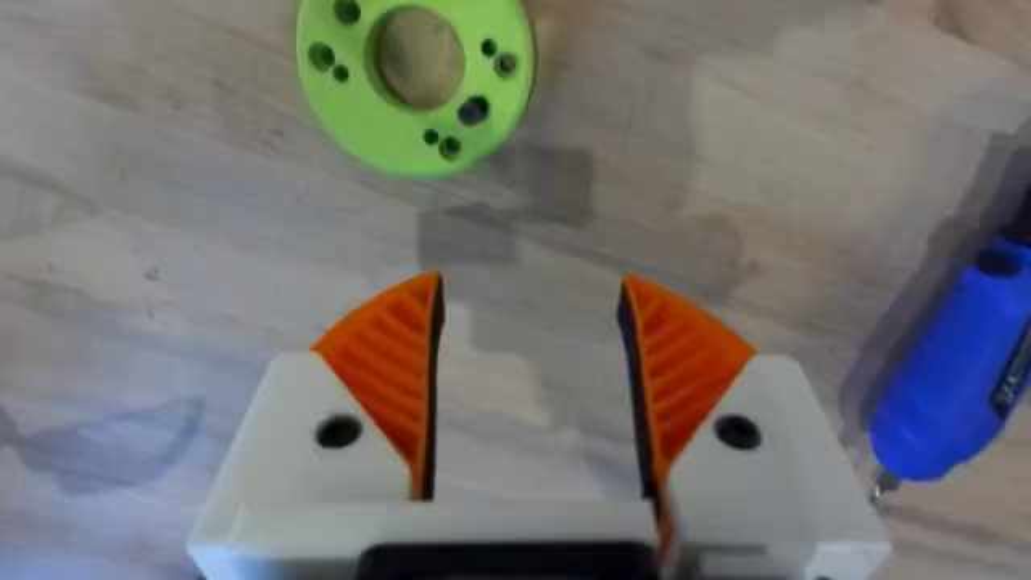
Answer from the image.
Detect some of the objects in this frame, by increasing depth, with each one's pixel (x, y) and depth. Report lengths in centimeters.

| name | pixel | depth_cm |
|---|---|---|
| green ring disc | [340, 82] | 22.4 |
| blue electric screwdriver | [967, 369] | 25.6 |

